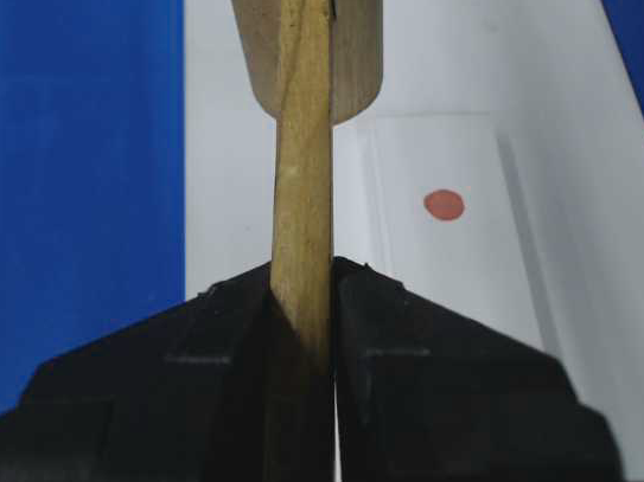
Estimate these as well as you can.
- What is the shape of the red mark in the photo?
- The red mark is roughly round.
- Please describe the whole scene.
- Dark gripper fingers at the bottom of the view close around a long, slim, wood-coloured piece that extends up to a wider tan part at the top edge. Behind it is a pale surface with a raised or outlined rectangular area bearing a red spot. Blue areas are visible at the left and in the upper right corner.
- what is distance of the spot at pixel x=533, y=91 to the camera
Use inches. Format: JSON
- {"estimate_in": 15}
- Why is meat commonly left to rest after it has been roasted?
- Resting allows the meat to retain more of its juices when it is carved.
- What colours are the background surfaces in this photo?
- The background consists of white or pale grey surfaces bordered by blue areas.
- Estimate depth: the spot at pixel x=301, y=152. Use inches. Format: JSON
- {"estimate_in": 5}
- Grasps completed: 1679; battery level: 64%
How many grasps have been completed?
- A total of 1679 grasps have been completed.
